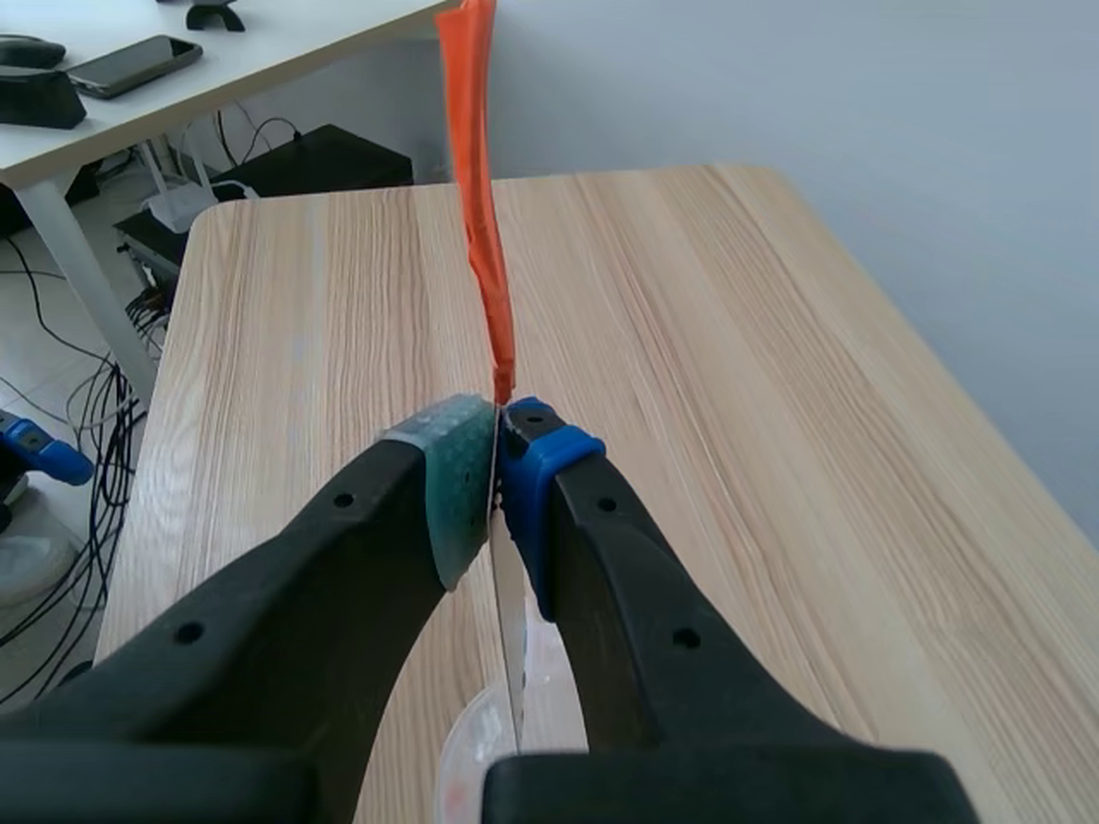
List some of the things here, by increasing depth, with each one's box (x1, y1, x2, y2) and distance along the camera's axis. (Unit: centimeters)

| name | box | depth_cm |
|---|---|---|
| smartphone | [69, 36, 203, 100] | 75.7 |
| white desk | [0, 0, 453, 403] | 87.4 |
| white power adapter | [146, 182, 218, 233] | 102.5 |

